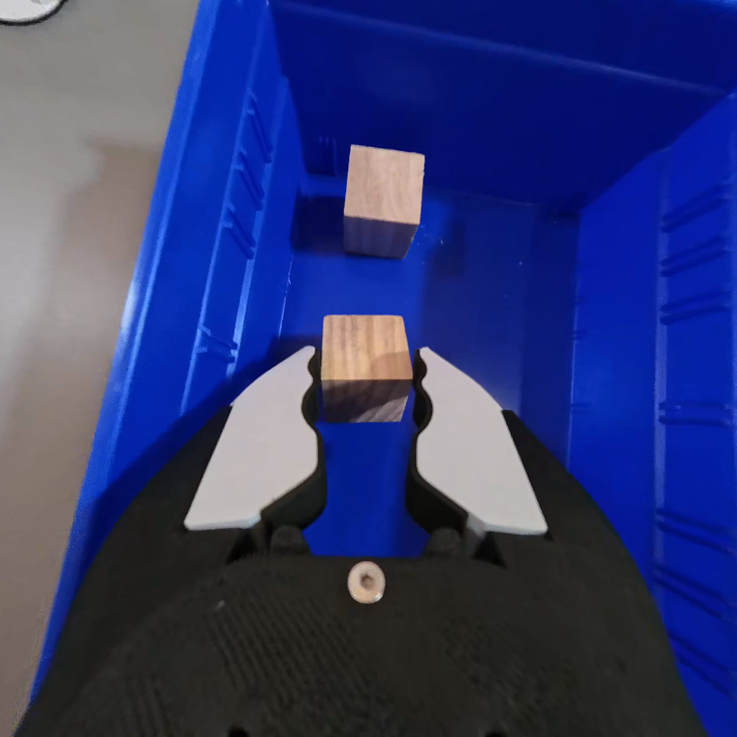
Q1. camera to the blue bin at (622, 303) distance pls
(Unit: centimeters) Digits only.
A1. 16.9

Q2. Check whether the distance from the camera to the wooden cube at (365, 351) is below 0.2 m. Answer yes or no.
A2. yes

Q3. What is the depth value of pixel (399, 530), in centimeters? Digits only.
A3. 17.7

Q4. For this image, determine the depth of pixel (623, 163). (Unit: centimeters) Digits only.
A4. 17.0

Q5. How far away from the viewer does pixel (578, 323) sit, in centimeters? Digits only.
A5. 19.6

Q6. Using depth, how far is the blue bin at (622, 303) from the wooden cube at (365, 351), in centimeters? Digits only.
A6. 15.0

